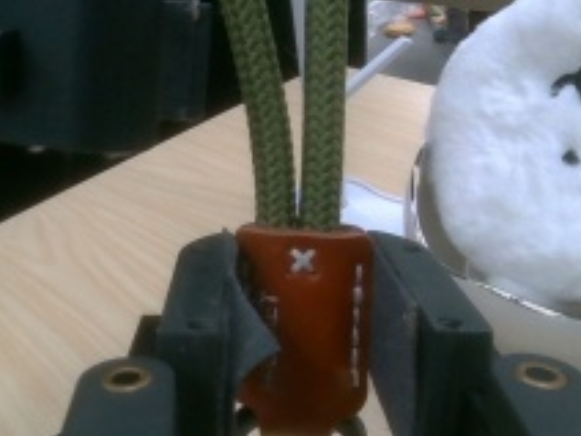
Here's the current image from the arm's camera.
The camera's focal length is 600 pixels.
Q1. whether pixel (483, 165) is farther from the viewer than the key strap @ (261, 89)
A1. Yes

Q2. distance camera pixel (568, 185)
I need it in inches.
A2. 8.4

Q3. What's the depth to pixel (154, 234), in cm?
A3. 39.8

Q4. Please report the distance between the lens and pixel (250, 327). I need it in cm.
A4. 8.0

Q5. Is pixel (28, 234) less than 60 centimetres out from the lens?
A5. Yes

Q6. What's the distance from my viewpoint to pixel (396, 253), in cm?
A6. 8.5

